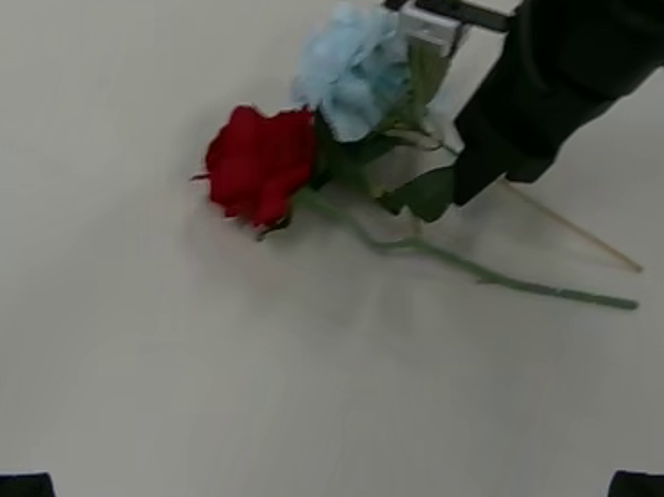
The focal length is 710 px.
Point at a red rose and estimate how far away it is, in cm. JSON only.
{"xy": [255, 167], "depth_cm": 42.1}
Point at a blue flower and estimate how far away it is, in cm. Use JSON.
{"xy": [354, 70], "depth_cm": 45.7}
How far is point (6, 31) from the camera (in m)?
0.530
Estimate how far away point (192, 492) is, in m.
0.353
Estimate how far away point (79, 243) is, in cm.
42.9
